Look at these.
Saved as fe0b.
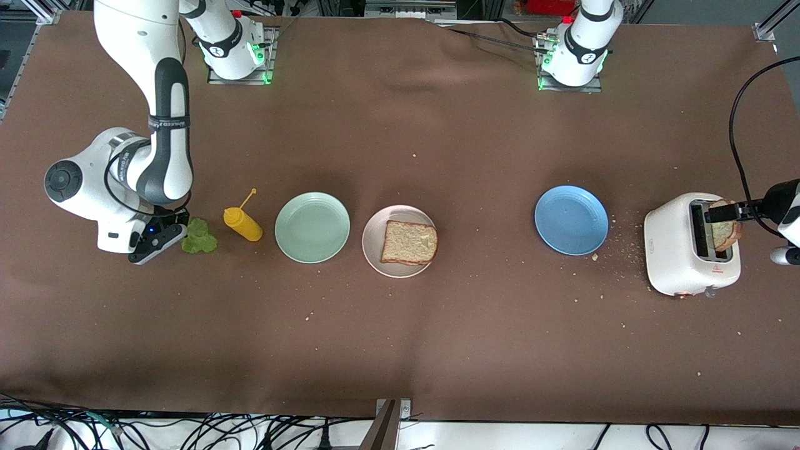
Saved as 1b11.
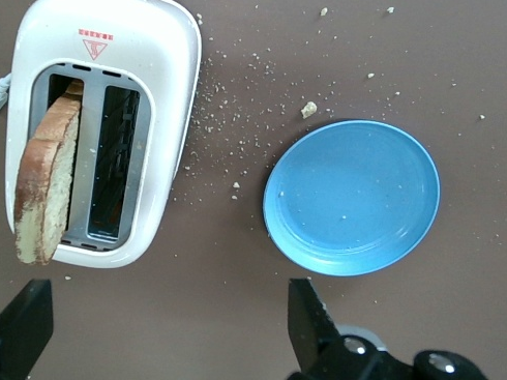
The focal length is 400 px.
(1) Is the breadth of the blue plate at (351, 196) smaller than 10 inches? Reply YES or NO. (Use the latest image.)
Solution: YES
